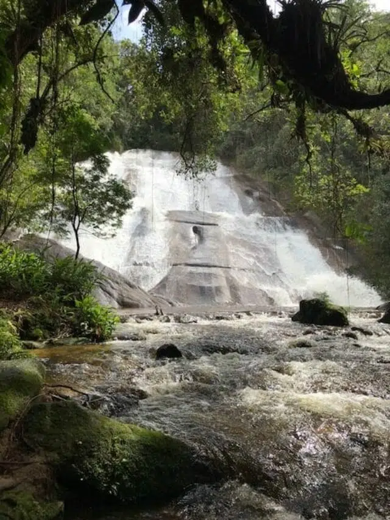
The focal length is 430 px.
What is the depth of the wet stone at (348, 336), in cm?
962.5
